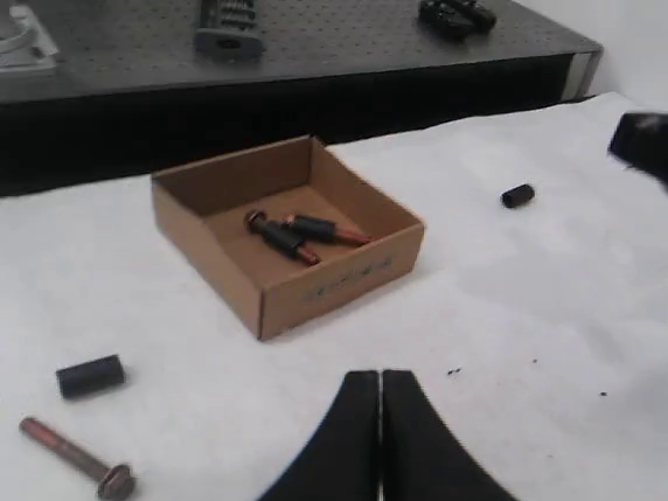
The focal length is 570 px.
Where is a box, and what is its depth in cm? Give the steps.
Position in the image: (203, 199)
Opposite edges: (192, 264), (370, 185)
Apparent span = sqrt((370 - 192)**2 + (264 - 185)**2) = 195 px
True span ~ 15.6 cm
Distance from the camera = focal length * true span / apparent span = 570 * 15.6 / 195 = 45.6 cm
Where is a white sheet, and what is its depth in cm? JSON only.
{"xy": [603, 283], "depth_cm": 50.3}
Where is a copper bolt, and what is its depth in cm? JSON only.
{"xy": [115, 479], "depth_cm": 28.1}
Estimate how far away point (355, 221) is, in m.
0.502
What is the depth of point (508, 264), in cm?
49.9
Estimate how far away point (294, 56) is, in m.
0.629
